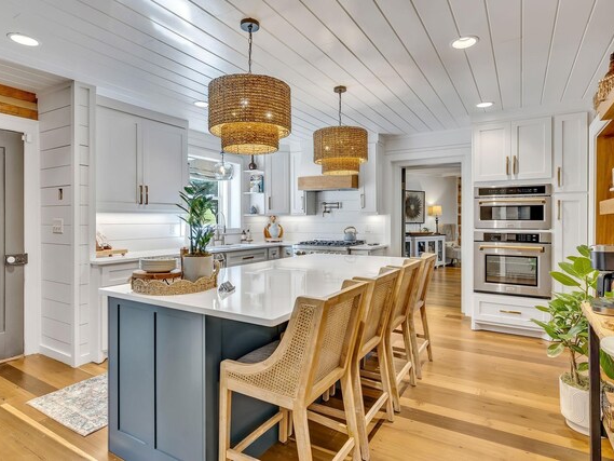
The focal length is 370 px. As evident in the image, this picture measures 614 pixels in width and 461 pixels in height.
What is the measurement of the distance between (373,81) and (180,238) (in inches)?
117

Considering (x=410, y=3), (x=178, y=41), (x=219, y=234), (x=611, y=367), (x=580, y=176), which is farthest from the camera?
(x=219, y=234)

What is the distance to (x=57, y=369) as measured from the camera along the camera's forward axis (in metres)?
3.16

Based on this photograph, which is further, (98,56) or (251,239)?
(251,239)

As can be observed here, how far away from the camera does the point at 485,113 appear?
4153 mm

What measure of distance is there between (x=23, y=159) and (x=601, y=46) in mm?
4738

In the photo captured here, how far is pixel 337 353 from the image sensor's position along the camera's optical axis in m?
1.71

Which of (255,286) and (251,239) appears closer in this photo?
(255,286)

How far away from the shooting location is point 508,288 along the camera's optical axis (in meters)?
4.06

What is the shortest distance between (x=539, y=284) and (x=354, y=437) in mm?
3126

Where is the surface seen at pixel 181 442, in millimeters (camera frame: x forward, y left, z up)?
(1739, 585, -989)

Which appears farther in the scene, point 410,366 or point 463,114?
point 463,114

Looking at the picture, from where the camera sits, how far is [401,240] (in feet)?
18.6

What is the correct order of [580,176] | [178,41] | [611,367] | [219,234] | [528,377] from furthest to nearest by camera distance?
[219,234] → [580,176] → [528,377] → [178,41] → [611,367]

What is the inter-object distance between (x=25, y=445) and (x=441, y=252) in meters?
9.09

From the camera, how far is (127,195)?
3701 millimetres

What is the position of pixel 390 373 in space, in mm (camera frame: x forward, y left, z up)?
(2458, -547, -939)

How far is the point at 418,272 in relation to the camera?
107 inches

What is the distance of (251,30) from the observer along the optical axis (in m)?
2.25

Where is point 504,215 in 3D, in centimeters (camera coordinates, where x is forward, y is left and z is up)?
(409, -216, 17)

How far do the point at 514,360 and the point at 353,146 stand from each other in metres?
2.40

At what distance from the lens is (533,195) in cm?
396

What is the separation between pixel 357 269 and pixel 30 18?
2610mm
